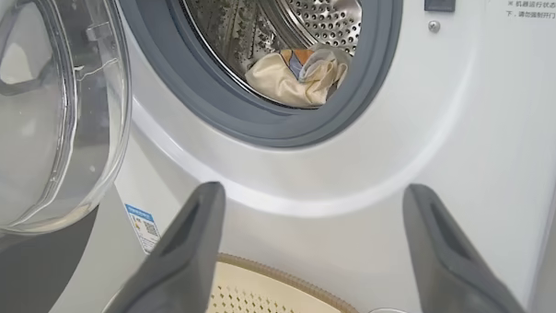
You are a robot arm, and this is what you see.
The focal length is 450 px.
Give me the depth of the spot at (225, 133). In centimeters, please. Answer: 52.2
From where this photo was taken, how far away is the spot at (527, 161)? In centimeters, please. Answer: 31.3
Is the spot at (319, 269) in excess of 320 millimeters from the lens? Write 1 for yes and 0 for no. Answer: 1
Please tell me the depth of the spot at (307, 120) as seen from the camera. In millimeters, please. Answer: 438
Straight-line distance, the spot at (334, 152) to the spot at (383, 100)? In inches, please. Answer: 3.3
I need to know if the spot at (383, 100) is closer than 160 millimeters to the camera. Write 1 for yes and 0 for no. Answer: 0
